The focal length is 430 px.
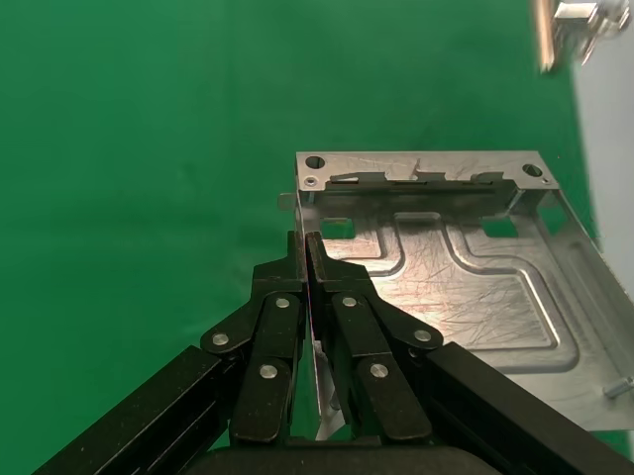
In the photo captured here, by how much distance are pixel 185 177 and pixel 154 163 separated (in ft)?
0.072

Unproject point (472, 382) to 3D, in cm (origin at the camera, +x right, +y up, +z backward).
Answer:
(3.1, -2.9, -8.8)

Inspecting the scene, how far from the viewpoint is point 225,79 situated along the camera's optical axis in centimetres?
27.9

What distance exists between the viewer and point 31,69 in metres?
0.265

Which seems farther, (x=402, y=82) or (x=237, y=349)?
(x=402, y=82)

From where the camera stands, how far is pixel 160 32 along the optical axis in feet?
0.919

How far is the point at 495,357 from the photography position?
0.157m

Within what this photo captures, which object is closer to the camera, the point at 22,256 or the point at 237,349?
the point at 237,349

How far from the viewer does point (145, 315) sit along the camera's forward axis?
246 millimetres

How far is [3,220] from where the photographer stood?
0.807 feet

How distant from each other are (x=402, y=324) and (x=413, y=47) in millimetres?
249

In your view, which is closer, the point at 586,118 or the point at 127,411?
the point at 127,411

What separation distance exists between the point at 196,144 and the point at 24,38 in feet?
0.448

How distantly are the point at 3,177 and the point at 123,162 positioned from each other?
0.241 feet

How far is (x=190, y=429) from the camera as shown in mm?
85

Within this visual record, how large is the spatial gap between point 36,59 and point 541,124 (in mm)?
339

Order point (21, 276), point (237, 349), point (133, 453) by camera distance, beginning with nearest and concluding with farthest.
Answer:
point (133, 453), point (237, 349), point (21, 276)

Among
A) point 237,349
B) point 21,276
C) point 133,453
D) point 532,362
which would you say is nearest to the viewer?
point 133,453

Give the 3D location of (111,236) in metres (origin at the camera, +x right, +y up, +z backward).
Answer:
(-0.125, 0.001, -0.253)

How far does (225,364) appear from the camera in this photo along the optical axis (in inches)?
3.68

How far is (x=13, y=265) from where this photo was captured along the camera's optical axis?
0.242 metres

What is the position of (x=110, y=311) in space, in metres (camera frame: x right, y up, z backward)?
(-0.121, -0.043, -0.244)

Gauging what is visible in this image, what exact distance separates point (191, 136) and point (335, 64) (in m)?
0.107
